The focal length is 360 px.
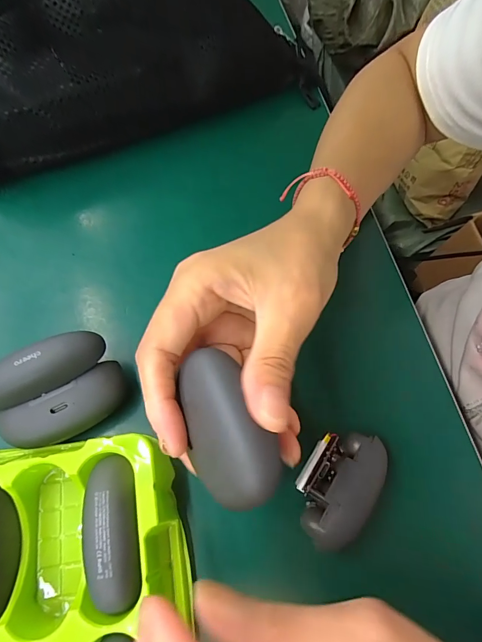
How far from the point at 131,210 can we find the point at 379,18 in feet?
3.084

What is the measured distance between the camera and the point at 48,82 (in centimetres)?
25.4

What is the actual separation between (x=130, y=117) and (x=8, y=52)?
0.264ft

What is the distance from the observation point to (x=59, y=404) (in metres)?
0.192

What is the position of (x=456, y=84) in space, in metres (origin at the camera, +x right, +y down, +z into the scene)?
(0.141, -0.153, 0.238)

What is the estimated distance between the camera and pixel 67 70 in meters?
0.259

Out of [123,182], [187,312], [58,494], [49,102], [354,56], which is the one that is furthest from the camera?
[354,56]

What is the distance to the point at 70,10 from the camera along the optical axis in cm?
25.6

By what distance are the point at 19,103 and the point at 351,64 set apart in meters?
0.996

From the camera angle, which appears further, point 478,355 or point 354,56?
point 354,56

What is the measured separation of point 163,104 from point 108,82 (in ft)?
0.148

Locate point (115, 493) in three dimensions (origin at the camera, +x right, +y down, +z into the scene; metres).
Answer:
(-0.059, 0.083, 0.167)

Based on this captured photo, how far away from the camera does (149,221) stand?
384 millimetres

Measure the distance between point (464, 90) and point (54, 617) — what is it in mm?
381

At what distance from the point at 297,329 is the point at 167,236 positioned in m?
0.295

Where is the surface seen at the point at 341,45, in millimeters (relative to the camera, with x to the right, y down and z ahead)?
(263, -711, 964)

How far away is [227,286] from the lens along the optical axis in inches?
6.39

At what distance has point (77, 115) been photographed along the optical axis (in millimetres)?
268

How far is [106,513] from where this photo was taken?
0.527 ft

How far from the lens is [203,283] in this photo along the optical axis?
0.522 ft

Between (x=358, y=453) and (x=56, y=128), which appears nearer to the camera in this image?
(x=358, y=453)

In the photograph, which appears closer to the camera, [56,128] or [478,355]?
[56,128]

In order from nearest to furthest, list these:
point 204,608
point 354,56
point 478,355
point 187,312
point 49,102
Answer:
1. point 204,608
2. point 187,312
3. point 49,102
4. point 478,355
5. point 354,56
